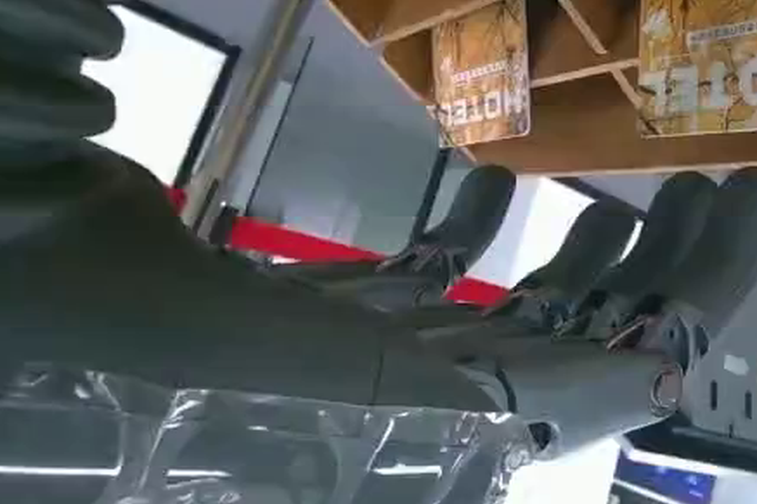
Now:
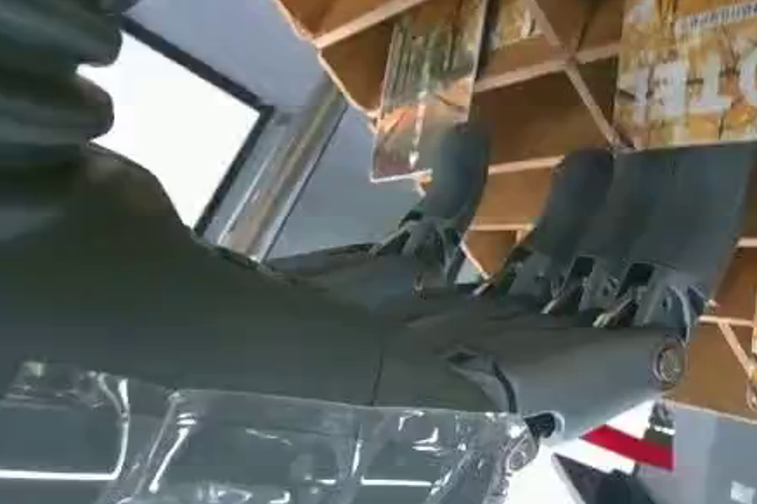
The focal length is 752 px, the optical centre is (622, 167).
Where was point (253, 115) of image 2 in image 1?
[220, 57]
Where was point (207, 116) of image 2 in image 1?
[172, 63]
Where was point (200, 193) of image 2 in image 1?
[177, 141]
